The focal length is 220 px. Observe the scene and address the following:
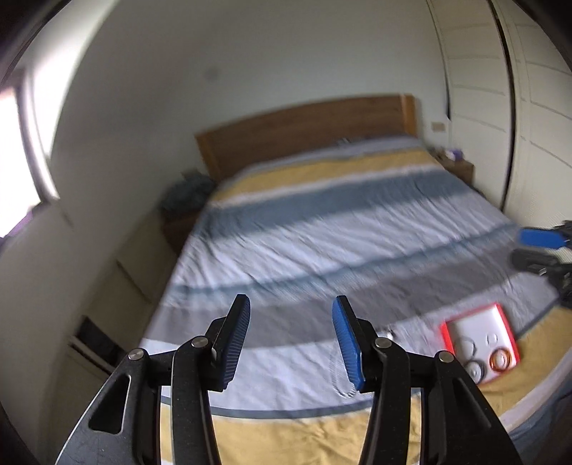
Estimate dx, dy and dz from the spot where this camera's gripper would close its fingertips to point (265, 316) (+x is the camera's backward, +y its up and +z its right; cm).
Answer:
(-52.0, -18.9, -7.8)

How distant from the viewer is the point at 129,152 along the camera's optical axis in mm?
1295

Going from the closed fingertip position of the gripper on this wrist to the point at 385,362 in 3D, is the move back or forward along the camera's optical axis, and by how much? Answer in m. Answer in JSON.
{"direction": "back", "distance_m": 0.064}

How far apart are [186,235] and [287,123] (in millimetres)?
1224

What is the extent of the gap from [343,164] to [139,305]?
1.71 metres

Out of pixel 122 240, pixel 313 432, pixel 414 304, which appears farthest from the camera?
pixel 122 240

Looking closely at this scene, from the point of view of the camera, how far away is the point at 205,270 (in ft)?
2.91

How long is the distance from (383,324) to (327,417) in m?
0.29

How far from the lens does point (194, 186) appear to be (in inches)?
67.38

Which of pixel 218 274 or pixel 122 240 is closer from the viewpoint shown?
pixel 218 274

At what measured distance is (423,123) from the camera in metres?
1.56

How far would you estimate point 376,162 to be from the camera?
1.34 meters

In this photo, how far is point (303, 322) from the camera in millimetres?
607

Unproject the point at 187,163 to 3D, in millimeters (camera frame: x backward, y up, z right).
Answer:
(-1737, 720, -925)

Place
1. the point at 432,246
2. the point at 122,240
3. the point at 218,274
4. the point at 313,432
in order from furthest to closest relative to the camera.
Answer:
1. the point at 122,240
2. the point at 218,274
3. the point at 432,246
4. the point at 313,432

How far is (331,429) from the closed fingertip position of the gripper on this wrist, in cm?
43.8

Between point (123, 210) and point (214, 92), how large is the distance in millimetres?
1148

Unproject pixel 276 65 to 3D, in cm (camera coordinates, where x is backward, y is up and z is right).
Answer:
(-131.0, 138.5, -11.2)

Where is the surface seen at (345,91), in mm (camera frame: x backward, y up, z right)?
(-1438, 1229, 439)

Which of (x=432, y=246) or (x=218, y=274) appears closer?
(x=432, y=246)

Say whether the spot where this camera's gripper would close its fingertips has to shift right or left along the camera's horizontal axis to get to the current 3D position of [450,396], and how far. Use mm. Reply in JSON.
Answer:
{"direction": "right", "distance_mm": 54}

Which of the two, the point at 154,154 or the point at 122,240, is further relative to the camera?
the point at 154,154

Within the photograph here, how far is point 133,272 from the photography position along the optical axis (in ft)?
4.10

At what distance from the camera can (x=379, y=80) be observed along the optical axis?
1359 millimetres

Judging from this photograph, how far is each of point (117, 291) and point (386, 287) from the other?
1474 millimetres

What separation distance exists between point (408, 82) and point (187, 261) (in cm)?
214.5

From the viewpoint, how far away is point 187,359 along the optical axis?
0.07 metres
